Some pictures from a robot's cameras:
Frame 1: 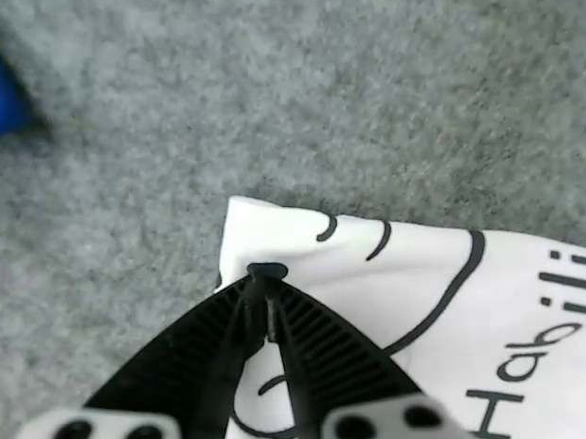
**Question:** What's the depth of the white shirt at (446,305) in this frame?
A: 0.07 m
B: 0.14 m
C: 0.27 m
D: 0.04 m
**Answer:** B

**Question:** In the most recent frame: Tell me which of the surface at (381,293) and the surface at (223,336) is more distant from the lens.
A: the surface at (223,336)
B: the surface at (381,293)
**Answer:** B

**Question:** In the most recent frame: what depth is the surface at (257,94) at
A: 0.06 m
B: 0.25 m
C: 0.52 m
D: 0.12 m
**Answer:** D

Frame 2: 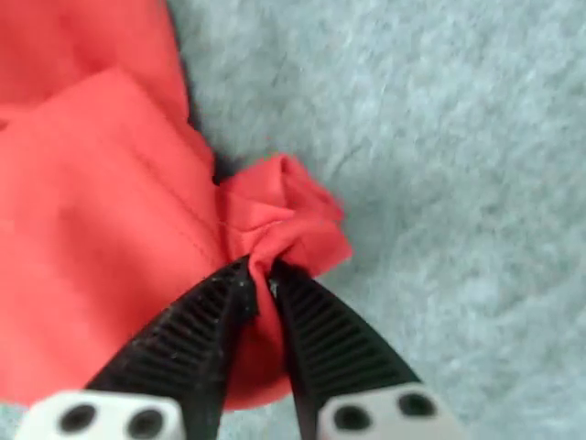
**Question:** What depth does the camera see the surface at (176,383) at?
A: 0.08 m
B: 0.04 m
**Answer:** A

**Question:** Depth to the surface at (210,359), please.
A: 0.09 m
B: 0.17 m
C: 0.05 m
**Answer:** A

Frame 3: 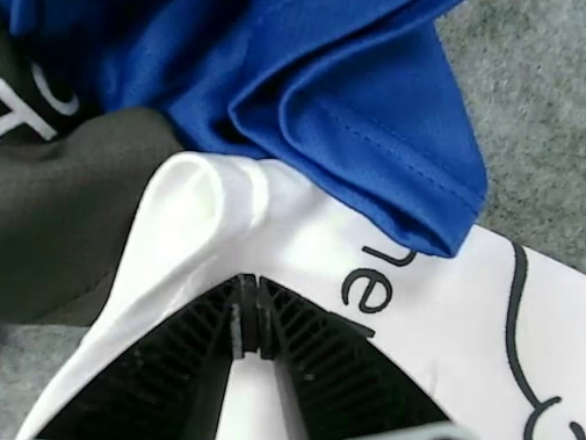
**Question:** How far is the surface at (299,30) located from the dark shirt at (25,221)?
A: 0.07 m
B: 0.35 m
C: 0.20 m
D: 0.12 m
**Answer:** A

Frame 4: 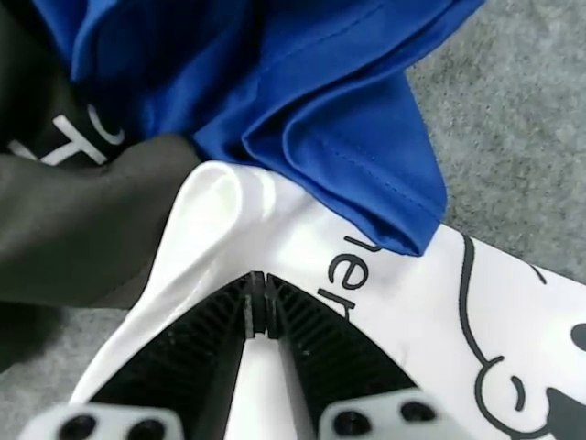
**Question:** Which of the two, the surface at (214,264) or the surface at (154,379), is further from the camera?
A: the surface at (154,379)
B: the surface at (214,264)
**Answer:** B

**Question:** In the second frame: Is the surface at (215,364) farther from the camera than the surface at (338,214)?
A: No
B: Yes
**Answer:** A

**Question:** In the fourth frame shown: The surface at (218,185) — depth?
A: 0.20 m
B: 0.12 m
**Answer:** B

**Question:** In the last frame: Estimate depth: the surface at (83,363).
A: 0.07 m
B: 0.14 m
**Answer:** B

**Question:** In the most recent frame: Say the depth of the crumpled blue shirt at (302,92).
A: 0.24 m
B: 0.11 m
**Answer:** B

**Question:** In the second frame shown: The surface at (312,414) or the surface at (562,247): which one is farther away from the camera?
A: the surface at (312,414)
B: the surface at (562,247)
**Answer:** B

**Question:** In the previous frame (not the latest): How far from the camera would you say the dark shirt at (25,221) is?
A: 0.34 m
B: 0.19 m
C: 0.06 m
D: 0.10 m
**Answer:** D

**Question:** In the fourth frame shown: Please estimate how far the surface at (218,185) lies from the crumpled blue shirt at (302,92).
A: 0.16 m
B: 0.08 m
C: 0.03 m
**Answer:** C

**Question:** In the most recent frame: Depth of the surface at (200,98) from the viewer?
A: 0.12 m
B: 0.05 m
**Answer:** A

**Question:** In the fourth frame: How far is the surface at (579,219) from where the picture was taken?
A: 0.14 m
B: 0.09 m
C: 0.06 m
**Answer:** A

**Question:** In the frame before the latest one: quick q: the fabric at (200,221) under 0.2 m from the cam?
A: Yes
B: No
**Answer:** A

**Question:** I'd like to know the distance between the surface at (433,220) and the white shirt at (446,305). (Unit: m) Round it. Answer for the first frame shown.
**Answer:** 0.03 m

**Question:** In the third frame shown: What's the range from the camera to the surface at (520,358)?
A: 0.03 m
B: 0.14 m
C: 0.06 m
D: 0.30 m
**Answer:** B

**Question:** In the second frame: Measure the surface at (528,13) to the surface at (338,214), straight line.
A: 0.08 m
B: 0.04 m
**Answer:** A

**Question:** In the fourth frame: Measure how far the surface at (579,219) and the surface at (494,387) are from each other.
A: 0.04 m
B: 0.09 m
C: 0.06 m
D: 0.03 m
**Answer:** C

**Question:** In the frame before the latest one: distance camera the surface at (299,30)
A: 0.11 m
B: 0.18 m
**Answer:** A

